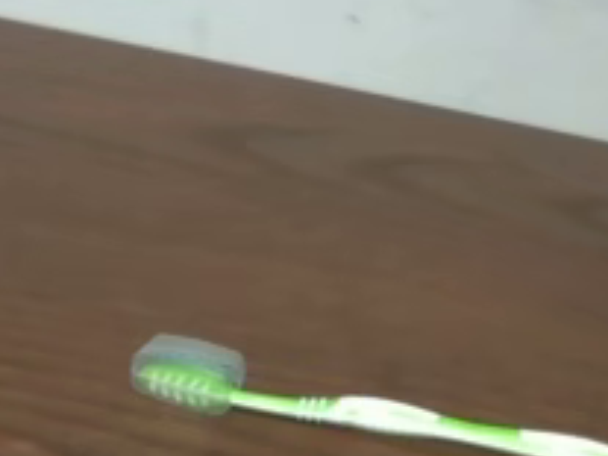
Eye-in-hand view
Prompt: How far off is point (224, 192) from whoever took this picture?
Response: 47.4 cm.

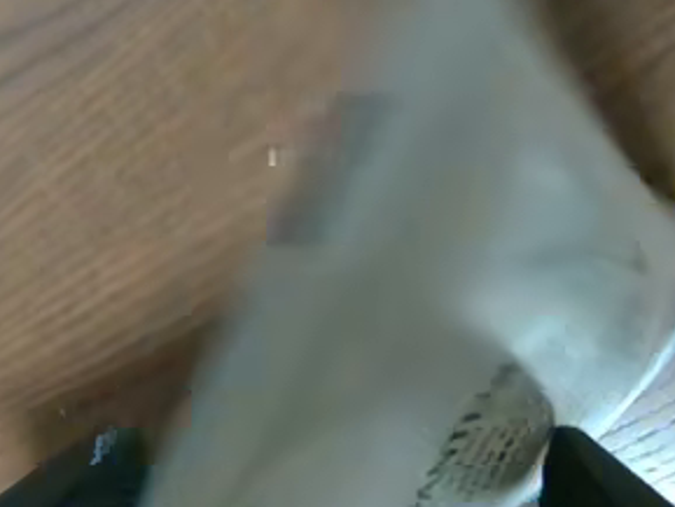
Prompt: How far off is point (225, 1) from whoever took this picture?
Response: 26.6 cm.

